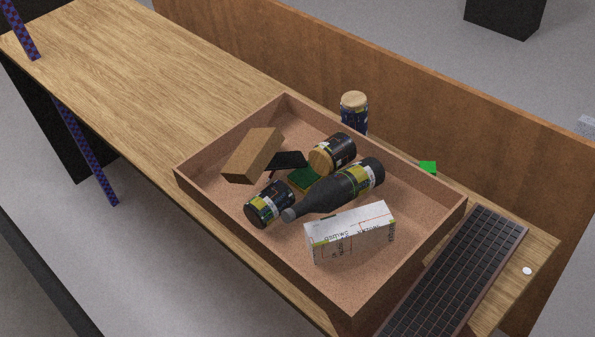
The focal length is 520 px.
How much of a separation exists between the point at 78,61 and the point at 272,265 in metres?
1.126

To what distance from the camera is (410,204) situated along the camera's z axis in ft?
4.133

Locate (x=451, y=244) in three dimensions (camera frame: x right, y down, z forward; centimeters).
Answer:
(34.2, 16.9, 115.7)

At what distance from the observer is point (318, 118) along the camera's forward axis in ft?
4.687

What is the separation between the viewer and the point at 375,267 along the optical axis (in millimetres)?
1150

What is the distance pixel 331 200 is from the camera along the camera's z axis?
1149mm

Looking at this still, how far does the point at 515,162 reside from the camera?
1.369m

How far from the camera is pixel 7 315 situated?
2.105 metres

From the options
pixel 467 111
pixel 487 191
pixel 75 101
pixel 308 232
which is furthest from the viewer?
pixel 75 101

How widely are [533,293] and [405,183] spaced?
0.668 meters

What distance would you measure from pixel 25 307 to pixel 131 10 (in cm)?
127.0

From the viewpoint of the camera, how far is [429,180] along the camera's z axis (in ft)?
4.045

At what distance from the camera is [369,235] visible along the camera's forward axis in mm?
1147

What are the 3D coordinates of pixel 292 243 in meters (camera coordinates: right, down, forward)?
(-0.011, 0.174, 1.214)

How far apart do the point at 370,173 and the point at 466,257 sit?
28.7 cm

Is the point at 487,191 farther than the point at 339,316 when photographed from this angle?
Yes

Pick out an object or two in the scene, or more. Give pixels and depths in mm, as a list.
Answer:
- can [269,204]: 1211 mm
- box [349,232]: 1133 mm
- jar [332,154]: 1254 mm
